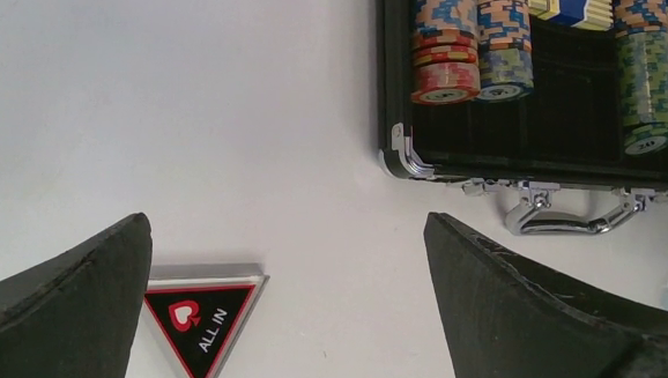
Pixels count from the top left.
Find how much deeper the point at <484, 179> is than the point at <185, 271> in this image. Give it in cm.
roughly 5.0 cm

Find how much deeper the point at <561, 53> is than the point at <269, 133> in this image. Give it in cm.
roughly 9.7 cm

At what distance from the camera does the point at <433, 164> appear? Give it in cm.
roughly 27.2 cm

